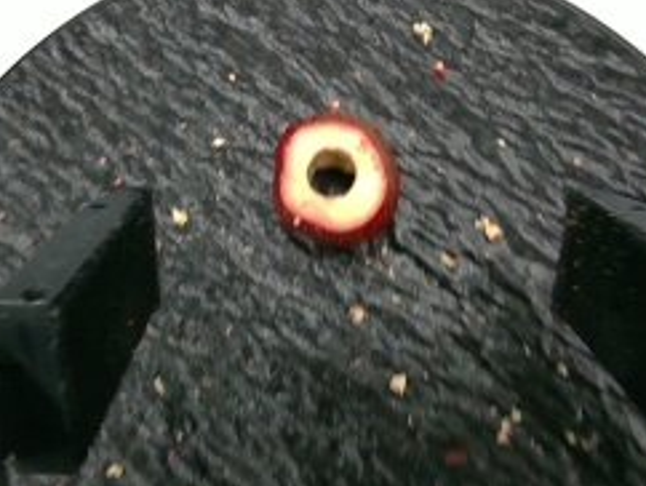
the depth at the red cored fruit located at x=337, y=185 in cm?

13.2 centimetres

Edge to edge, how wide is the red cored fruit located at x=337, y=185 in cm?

2.7 centimetres

